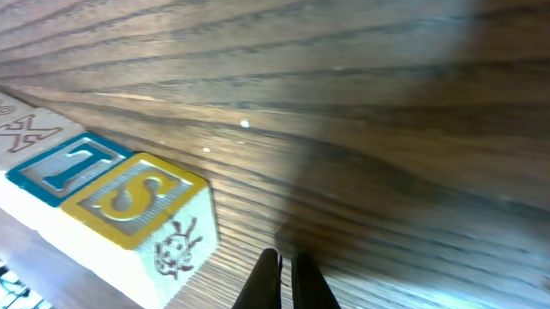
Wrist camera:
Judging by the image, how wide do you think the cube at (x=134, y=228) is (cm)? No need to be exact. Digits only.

4

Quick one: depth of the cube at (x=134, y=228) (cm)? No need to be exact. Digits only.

9

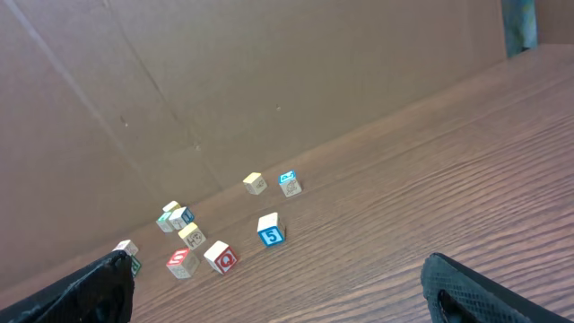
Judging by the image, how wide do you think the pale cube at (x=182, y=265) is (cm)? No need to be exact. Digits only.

4

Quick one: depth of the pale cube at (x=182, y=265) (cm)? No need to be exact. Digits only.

42

